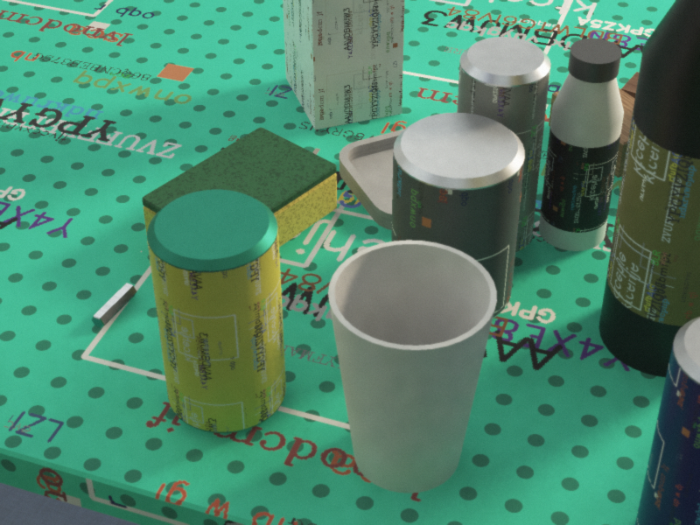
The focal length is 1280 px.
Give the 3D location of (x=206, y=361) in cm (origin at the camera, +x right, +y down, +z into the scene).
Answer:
(-7.4, 5.1, 66.2)

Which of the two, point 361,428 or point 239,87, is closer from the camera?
point 361,428

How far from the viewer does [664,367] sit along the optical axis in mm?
728

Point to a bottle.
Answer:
(583, 148)

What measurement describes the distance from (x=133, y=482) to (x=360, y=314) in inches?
5.90

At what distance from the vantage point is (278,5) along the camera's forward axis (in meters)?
1.080

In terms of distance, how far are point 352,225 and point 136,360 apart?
7.08 inches

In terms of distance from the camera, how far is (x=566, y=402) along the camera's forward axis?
0.718 metres

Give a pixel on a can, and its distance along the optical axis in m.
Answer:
(219,309), 0.640 m

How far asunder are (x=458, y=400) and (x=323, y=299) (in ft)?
0.595

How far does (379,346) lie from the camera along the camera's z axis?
590 mm

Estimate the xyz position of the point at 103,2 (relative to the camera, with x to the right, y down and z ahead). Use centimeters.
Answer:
(-20.9, -22.0, 108.6)

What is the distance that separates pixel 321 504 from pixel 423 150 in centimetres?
20.3

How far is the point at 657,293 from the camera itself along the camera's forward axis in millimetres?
699

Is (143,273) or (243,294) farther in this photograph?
(143,273)

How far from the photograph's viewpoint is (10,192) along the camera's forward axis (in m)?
0.875

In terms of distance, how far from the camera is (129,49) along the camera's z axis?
102.5 cm

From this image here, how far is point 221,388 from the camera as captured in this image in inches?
26.55

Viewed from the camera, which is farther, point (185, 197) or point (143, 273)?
point (143, 273)
